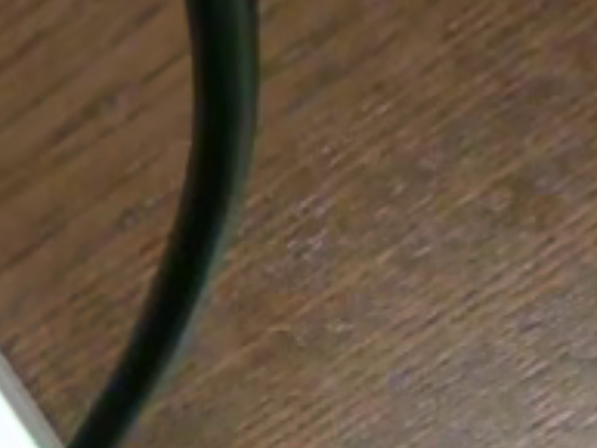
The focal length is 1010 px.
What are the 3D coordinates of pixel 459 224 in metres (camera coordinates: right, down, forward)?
(0.019, 0.000, 0.138)

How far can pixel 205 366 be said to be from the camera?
13.2 cm

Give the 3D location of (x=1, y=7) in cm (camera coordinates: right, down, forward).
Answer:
(-3.9, -2.9, 12.8)

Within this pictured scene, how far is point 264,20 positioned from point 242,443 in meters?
0.055

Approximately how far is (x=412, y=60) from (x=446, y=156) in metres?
0.013

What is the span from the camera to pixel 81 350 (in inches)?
5.08

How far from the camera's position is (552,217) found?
14.0 centimetres

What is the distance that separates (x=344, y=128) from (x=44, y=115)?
3.9 centimetres

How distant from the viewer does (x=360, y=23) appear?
13.6cm

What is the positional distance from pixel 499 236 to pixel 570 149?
1.4 centimetres

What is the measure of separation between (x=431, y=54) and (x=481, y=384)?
0.043 m

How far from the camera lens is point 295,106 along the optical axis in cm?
13.5

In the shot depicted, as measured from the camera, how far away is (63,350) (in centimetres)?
12.9

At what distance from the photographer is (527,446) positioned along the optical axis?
0.139 m

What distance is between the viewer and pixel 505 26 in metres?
0.140

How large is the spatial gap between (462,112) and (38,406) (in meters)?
0.066

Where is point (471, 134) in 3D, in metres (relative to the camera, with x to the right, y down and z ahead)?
(0.021, -0.011, 0.139)

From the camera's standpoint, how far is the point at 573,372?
14.0 centimetres
